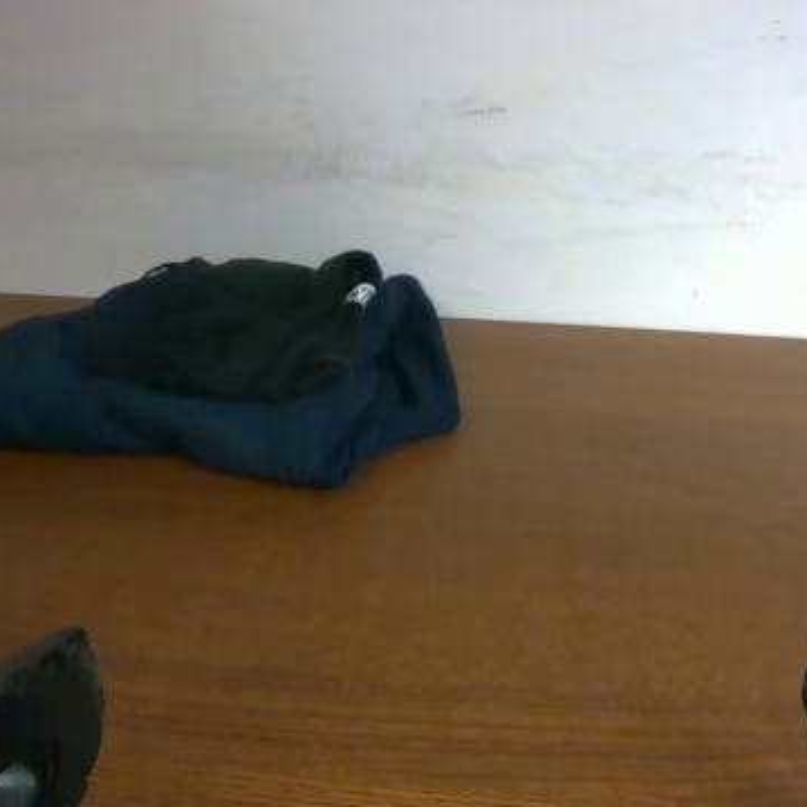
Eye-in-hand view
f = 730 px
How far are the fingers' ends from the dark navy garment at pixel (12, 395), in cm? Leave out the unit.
40.7

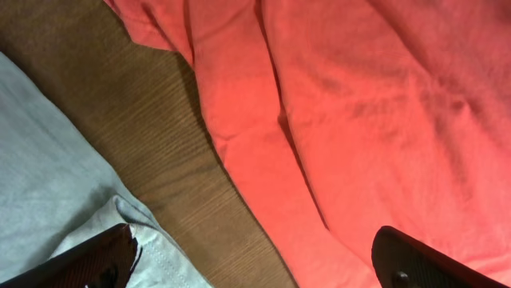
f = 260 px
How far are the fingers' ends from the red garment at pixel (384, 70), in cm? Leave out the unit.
17.4

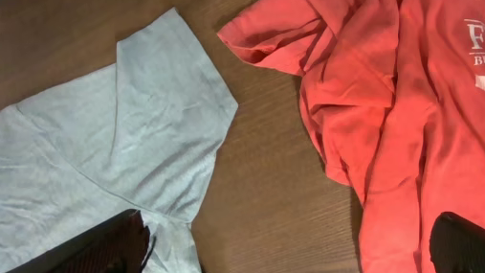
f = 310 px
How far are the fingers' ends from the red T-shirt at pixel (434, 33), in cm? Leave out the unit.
23.7

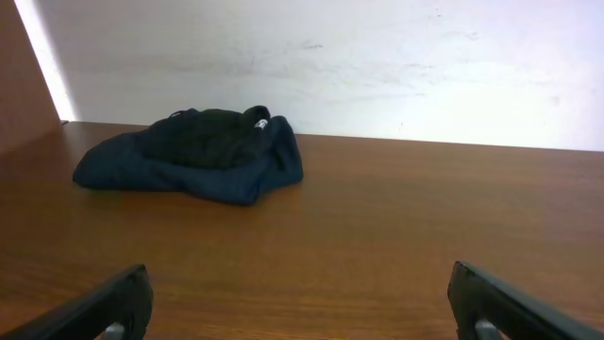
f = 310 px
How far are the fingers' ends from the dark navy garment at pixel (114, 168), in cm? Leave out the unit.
40.7

